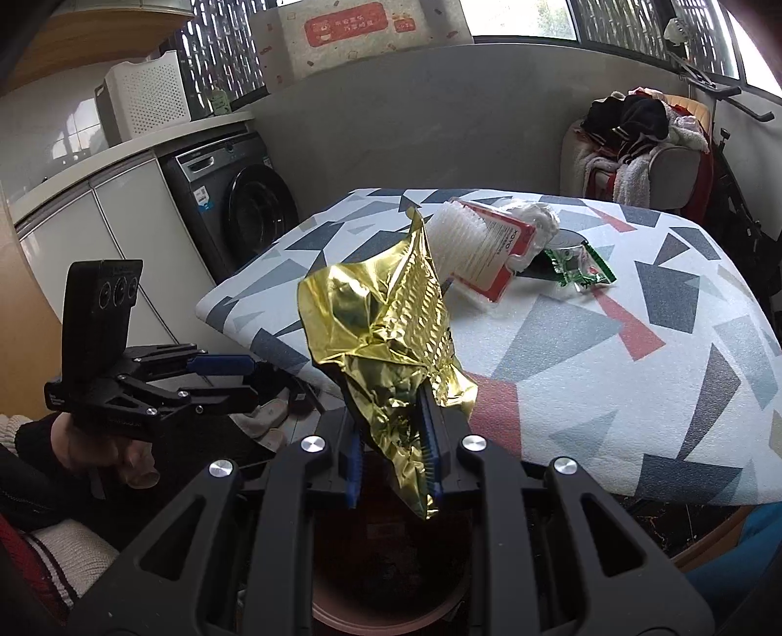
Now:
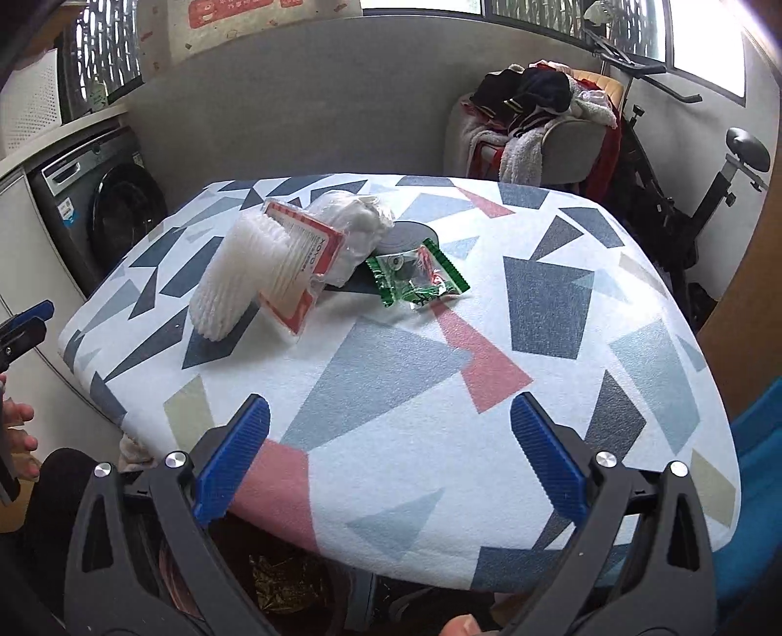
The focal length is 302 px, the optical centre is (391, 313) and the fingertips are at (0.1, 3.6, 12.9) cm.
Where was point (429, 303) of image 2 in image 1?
[590, 287]
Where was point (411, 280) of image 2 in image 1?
[578, 269]
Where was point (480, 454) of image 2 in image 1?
[638, 388]
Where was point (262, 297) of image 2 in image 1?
[455, 274]
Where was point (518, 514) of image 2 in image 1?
[667, 431]
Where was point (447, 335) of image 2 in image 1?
[605, 310]
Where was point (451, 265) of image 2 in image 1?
[602, 261]
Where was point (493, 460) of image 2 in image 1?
[647, 393]
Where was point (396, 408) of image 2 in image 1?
[578, 354]
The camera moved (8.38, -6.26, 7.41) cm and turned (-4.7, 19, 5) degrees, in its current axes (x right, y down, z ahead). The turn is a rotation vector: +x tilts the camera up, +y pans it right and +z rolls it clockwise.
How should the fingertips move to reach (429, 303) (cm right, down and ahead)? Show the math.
Same point in image 1: (590, 287)
Lens distortion: too large to triangulate
Depth by eye ≈ 28.4 cm
Right of the camera = (x - centre x) × depth / focal length = (429 - 391) × 28.4 / 302 = 3.6 cm
Down from the camera = (y - centre y) × depth / focal length = (303 - 313) × 28.4 / 302 = -0.9 cm
Offset = (right, down, depth) - fingertips = (3.6, -0.9, 28.4) - (0.1, 3.6, 12.9) = (3.5, -4.5, 15.5) cm
Between the fingers? no
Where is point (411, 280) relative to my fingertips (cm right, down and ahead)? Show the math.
Same point in image 1: (578, 269)
Lens distortion: too large to triangulate
Depth by eye ≈ 27.4 cm
Right of the camera = (x - centre x) × depth / focal length = (411 - 391) × 27.4 / 302 = 1.8 cm
Down from the camera = (y - centre y) × depth / focal length = (280 - 313) × 27.4 / 302 = -3.0 cm
Offset = (right, down, depth) - fingertips = (1.8, -3.0, 27.4) - (0.1, 3.6, 12.9) = (1.7, -6.6, 14.5) cm
Between the fingers? no
